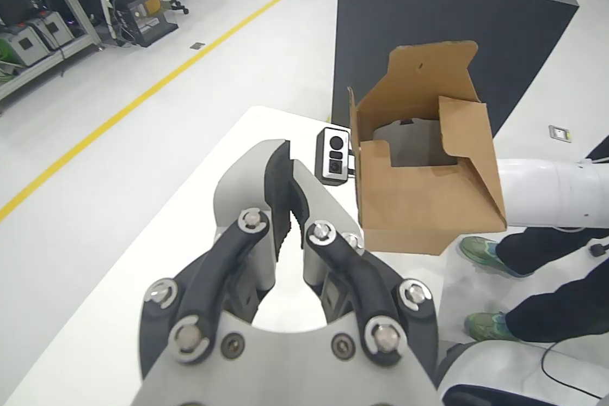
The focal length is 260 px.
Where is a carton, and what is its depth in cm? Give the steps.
Location: (429, 185)
Edges: (355, 160), (491, 139)
Size in the image = √((491 − 355)² + (160 − 139)²) = 138 px
Physical size ≈ 8.1 cm
Depth = focal length × physical size / size in the image = 260 × 8.1 / 138 = 15.3 cm
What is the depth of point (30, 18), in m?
2.241
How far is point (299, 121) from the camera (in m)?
0.748
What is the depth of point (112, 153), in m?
1.668
